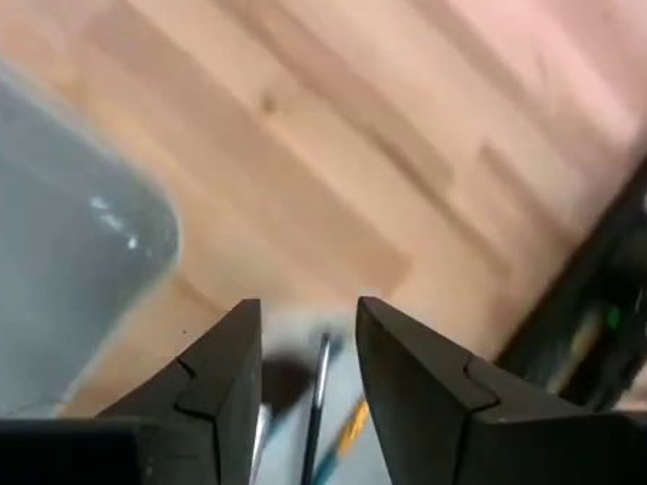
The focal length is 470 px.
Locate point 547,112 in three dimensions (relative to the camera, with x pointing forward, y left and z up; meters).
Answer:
(0.305, -0.139, 0.081)

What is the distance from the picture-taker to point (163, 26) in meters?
0.234

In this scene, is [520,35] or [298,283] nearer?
[298,283]

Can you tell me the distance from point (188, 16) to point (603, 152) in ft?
0.886

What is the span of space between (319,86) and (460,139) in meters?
0.091

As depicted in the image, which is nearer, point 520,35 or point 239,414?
point 239,414

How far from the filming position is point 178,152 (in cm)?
23.9

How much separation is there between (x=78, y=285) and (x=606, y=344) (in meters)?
0.316

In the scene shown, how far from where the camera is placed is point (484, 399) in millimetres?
64

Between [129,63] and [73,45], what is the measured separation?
28 mm

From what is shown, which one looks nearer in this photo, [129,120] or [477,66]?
[129,120]

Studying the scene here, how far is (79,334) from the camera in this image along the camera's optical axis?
0.225 metres

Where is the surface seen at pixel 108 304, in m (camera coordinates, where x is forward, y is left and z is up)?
(0.229, 0.111, -0.032)

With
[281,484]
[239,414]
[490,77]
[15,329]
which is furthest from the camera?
[490,77]

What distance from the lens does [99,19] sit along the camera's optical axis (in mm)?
225

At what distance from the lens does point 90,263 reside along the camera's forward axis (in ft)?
0.739

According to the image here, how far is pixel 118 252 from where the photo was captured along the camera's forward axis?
229 mm

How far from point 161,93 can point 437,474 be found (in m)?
0.224

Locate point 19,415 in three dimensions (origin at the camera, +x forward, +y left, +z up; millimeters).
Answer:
(218, 153, -87)

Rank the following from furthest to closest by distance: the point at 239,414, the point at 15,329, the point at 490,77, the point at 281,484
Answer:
the point at 490,77, the point at 281,484, the point at 15,329, the point at 239,414

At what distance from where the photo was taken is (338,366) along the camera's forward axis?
10.57 inches

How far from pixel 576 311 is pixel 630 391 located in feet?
0.297

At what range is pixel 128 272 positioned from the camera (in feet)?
0.761
